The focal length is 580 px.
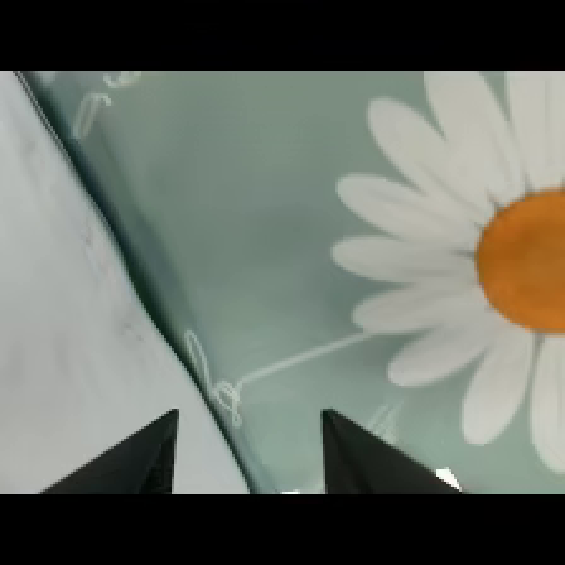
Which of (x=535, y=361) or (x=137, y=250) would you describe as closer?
(x=535, y=361)

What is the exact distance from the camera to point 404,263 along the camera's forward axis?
172mm

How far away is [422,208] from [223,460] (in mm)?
154

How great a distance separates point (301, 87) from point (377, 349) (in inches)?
3.35

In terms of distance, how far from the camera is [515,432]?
174 millimetres

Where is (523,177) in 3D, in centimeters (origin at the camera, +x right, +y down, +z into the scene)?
(6.9, -3.4, 14.5)

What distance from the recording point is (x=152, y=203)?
21.9cm

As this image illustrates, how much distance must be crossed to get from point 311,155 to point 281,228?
0.027 meters

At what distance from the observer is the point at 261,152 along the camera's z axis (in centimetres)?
18.3

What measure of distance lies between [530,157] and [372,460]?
0.085 metres

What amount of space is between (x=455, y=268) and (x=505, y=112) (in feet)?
0.141

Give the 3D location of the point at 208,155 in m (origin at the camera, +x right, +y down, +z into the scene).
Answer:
(-0.013, -0.054, 0.195)

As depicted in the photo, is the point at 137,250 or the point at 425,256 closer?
the point at 425,256

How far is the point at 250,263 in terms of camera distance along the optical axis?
0.205 meters

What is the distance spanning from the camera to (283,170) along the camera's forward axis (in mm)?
181

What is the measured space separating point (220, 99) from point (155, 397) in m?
0.145

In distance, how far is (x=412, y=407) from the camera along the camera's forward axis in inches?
7.57

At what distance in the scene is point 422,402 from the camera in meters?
0.189

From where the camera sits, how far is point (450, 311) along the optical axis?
0.170 meters

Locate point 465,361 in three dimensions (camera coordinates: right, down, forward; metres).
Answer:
(0.066, 0.014, 0.174)

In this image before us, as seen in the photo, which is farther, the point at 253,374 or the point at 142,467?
the point at 253,374
